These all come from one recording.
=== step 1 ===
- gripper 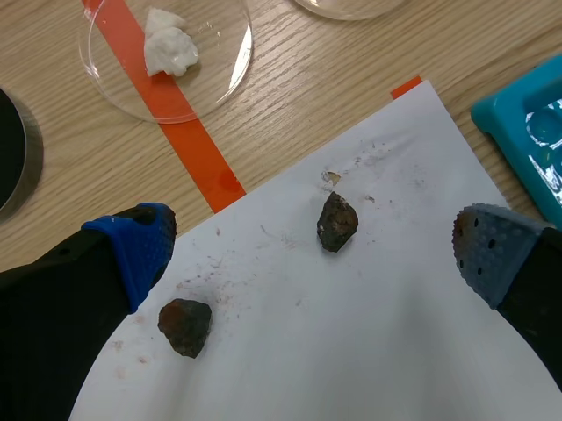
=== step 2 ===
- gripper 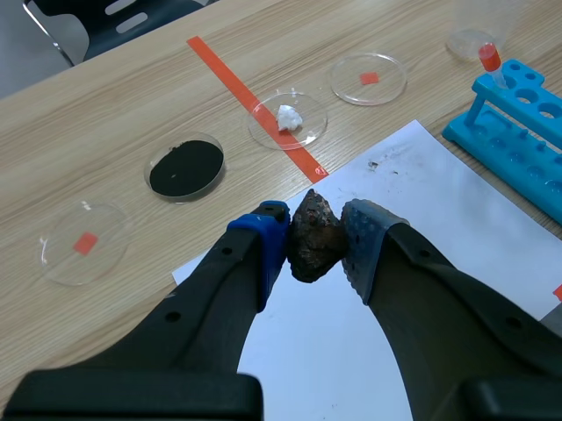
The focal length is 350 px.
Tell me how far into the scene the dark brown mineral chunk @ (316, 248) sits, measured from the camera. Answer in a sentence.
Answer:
Its depth is about 14.1 centimetres.
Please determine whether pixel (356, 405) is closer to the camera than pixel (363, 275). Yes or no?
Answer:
no
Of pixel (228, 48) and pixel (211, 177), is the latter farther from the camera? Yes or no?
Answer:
no
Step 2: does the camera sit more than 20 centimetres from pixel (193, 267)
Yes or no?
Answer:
yes
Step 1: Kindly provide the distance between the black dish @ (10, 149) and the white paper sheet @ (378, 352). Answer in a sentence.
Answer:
They're about 21.9 centimetres apart.
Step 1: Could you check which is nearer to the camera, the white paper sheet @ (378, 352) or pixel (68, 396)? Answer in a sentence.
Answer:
Pretty sure it's pixel (68, 396).
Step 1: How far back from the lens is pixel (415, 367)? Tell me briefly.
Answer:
Somewhere near 17.9 centimetres.
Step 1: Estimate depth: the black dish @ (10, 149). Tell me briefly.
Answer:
Looks like 17.9 centimetres.
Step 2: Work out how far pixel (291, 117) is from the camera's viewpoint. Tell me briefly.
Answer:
Around 38.1 centimetres.
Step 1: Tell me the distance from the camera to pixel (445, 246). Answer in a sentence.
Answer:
It's roughly 18.2 centimetres from the lens.
